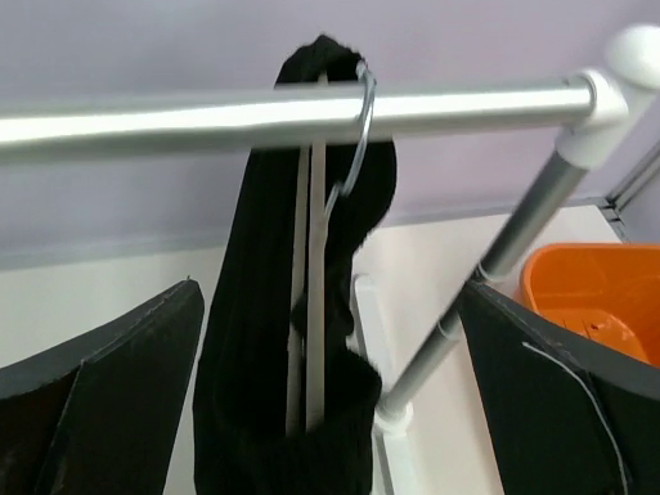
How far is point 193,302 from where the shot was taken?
0.143 metres

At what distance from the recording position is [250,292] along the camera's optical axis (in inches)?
9.27

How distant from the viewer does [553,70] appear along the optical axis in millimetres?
622

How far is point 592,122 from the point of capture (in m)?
0.204

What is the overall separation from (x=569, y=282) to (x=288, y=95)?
0.609 meters

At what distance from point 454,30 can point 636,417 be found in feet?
1.782

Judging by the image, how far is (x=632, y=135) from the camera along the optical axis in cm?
79.2

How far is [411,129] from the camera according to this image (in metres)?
0.178

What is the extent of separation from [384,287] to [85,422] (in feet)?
2.115

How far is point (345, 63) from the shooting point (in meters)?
0.282

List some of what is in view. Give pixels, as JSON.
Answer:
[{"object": "hanger", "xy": [367, 124]}]

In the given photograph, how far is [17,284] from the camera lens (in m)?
0.629

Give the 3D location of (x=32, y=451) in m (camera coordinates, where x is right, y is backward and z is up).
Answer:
(-0.041, -0.071, -0.028)

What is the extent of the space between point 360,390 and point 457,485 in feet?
1.405

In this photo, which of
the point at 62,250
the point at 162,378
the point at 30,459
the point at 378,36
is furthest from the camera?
the point at 62,250

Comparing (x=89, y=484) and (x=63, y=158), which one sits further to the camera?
(x=63, y=158)

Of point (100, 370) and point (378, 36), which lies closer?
point (100, 370)

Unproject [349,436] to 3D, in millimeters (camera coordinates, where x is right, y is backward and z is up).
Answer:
(8, -214, -80)
